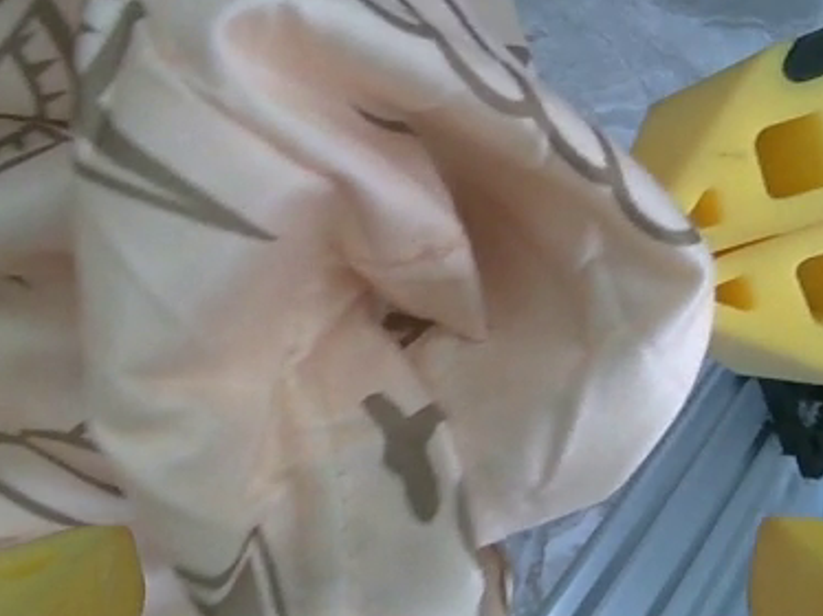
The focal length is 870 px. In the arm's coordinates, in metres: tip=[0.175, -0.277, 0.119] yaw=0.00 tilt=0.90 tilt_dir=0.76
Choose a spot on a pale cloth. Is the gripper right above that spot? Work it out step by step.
Pale cloth: pixel (161, 201)
Where the gripper would land: (318, 537)
Gap right in the picture: about -0.022 m
Gap up in the picture: about 0.041 m
Picture right, in the arm's axes = (cos(yaw), sin(yaw)) = (cos(0.00), sin(0.00)) = (1.000, 0.000)
Picture up, in the arm's axes = (-sin(yaw), cos(yaw)) = (0.000, 1.000)
Move = gap right * picture right + gap up * picture up = -0.022 * (1.000, 0.000) + 0.041 * (0.000, 1.000) = (-0.022, 0.041) m
Goal = tip + move = (0.175, -0.277) + (-0.022, 0.041) = (0.153, -0.236) m
Length of the move = sqrt((-0.022)^2 + 0.041^2) = 0.047 m
Lined up (within 0.02 m)? 0.047 >= 0.02, so no
